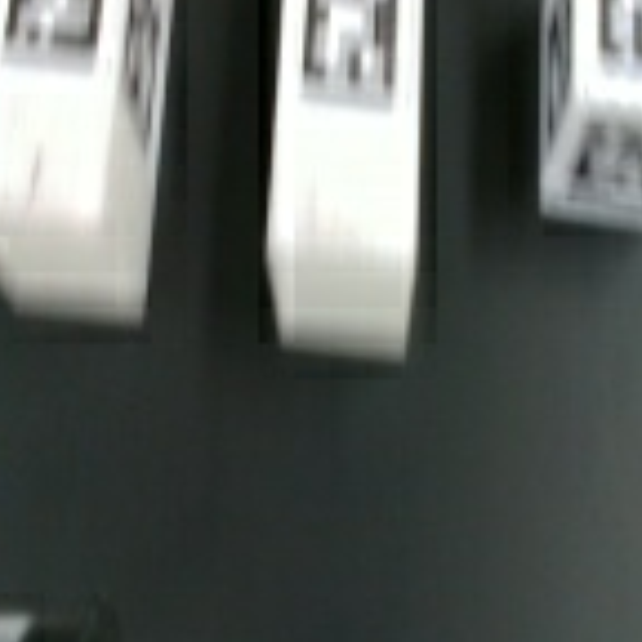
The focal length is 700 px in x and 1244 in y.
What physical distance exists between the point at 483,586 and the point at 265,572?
1.93 inches

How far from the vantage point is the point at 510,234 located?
171 millimetres

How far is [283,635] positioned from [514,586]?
5.2 cm

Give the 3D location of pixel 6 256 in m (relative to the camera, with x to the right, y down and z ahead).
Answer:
(-0.067, -0.008, 0.157)

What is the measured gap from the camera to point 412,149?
14.2 cm

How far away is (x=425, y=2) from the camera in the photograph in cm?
18.3

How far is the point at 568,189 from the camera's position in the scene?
0.546 ft

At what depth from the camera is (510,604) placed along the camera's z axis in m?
0.156

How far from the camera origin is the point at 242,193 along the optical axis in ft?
0.579

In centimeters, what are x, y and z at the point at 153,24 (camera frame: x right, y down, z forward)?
(-4.0, -4.0, 17.3)

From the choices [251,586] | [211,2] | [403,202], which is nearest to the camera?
[403,202]

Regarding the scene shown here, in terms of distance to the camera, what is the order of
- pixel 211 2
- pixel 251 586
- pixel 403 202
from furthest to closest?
pixel 211 2 → pixel 251 586 → pixel 403 202

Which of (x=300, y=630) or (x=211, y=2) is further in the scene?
(x=211, y=2)

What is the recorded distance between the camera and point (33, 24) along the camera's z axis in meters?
0.153

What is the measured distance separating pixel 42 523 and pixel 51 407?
0.59 inches

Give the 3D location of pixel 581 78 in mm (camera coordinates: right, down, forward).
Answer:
(55, -29, 145)

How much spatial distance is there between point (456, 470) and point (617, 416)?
39mm

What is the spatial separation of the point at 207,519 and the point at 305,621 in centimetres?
2.6

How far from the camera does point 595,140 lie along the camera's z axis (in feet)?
0.501

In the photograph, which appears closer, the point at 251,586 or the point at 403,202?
the point at 403,202

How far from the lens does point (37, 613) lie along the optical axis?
161 mm

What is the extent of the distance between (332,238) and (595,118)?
0.195ft

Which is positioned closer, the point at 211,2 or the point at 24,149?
the point at 24,149
